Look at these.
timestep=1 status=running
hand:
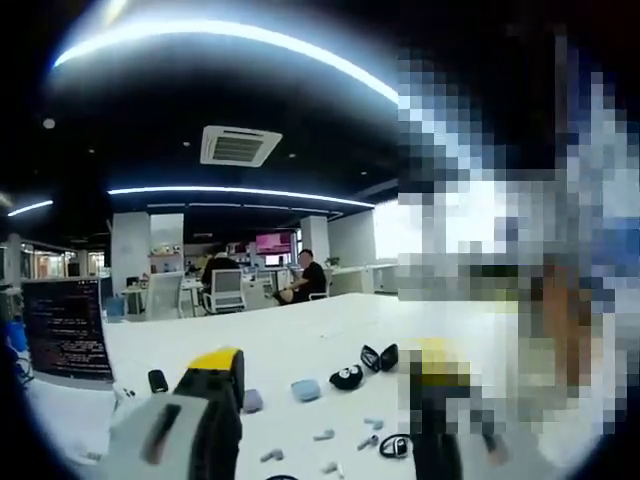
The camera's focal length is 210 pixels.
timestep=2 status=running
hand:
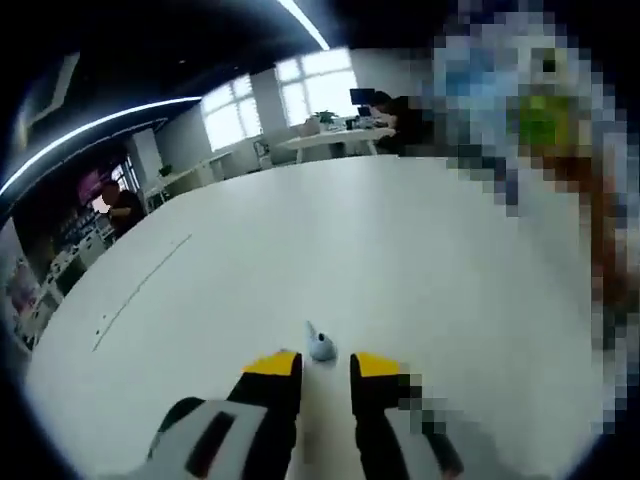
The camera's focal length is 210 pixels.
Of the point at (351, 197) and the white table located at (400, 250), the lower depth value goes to the white table located at (400, 250).
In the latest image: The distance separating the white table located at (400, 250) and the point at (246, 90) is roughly 5.4 metres.
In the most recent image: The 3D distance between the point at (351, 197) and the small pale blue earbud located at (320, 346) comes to 0.3 metres.
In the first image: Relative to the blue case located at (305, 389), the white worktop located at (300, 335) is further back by 0.4 metres.
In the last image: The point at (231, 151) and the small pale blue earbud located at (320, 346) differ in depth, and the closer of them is the small pale blue earbud located at (320, 346).
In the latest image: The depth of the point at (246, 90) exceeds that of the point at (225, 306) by 3.3 metres.
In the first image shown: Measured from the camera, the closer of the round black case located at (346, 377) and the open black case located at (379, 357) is the round black case.
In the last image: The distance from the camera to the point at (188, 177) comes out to 3.2 metres.
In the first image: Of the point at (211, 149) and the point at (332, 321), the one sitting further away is the point at (211, 149).
